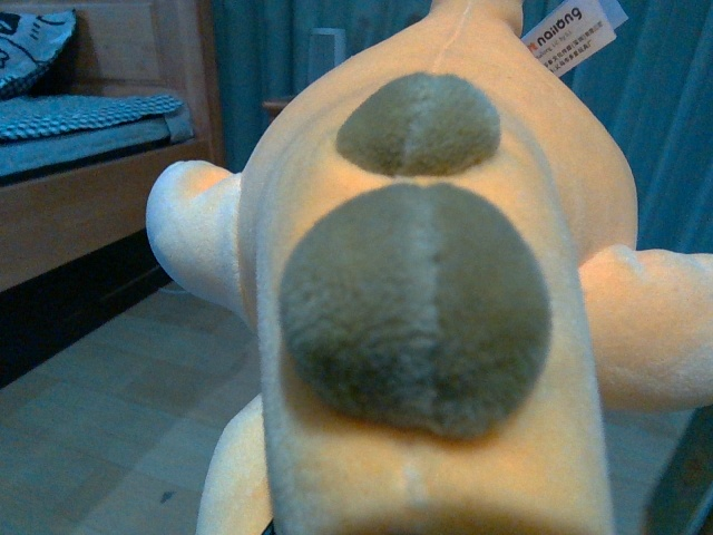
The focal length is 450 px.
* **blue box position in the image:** blue box not found
* **depth at the surface at <420, 422>:** 7.0 cm
* **the surface at <622, 352> range from camera:** 9.8 cm
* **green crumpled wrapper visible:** NO
